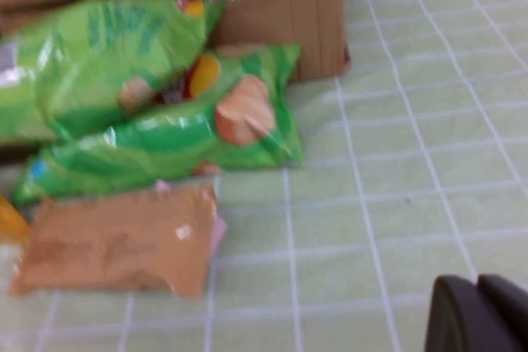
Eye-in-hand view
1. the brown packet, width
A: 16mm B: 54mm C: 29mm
B
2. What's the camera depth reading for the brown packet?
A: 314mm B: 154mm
A
